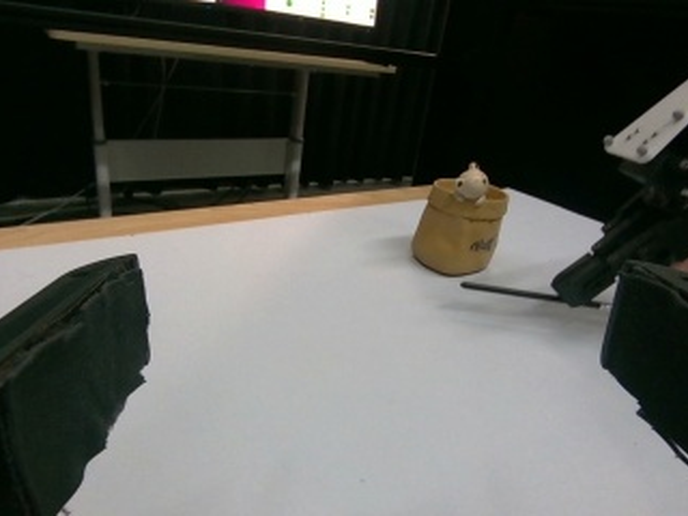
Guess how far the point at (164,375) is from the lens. 27.3 cm
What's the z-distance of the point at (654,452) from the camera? 27.8 cm
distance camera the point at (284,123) 228.2 cm
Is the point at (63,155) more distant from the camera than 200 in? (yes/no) No
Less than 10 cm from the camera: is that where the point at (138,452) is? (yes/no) No
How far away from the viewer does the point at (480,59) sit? 122.0 cm
